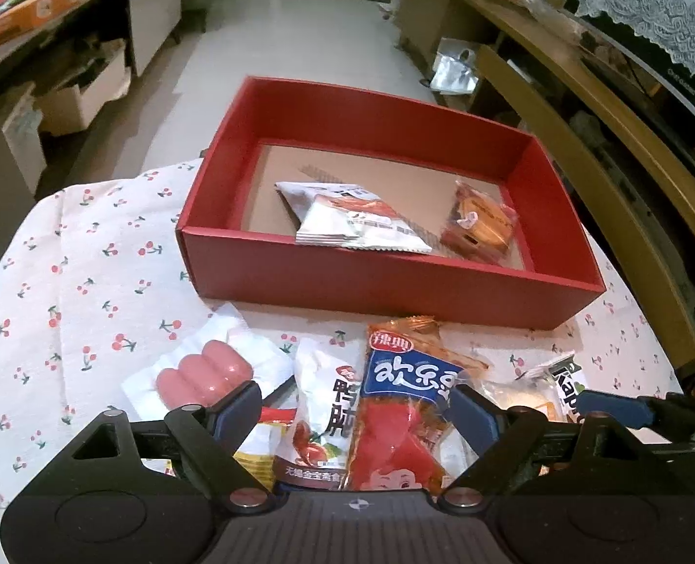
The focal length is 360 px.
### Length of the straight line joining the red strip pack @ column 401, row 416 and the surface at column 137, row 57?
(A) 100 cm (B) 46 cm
(A) 100 cm

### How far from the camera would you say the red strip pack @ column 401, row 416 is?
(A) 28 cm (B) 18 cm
(B) 18 cm

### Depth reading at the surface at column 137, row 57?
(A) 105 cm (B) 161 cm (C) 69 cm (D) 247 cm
(C) 69 cm

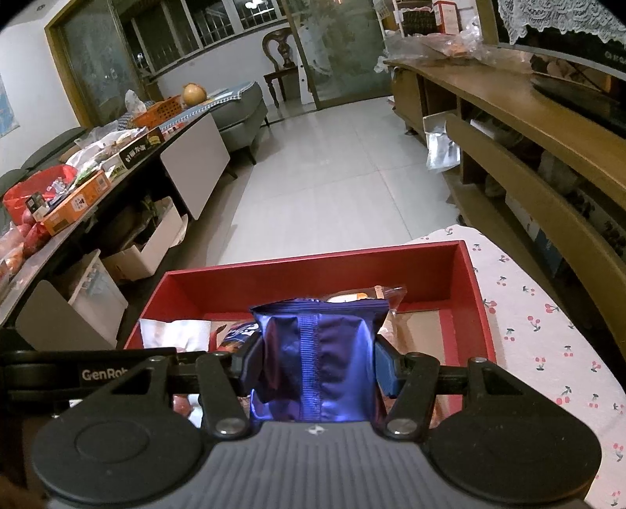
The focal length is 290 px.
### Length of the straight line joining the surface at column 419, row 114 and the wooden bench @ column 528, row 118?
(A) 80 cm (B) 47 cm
(A) 80 cm

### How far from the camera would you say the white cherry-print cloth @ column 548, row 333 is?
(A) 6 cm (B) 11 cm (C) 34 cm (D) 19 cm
(D) 19 cm

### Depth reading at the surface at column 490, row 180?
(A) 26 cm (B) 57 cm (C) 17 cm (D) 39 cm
(B) 57 cm

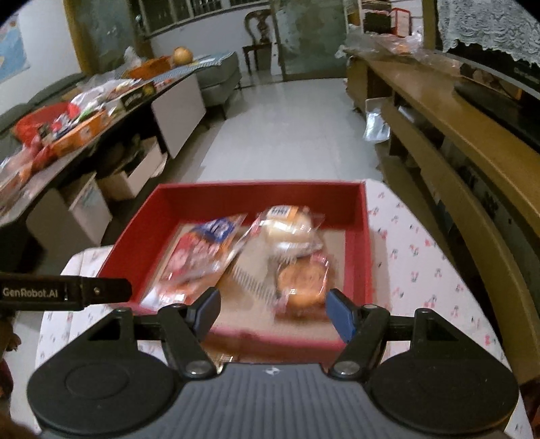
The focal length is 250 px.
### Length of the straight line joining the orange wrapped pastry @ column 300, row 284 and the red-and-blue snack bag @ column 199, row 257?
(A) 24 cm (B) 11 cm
(B) 11 cm

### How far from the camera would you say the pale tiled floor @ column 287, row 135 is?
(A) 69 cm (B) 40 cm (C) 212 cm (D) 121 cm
(D) 121 cm

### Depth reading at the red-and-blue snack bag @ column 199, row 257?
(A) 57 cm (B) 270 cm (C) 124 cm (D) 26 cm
(D) 26 cm

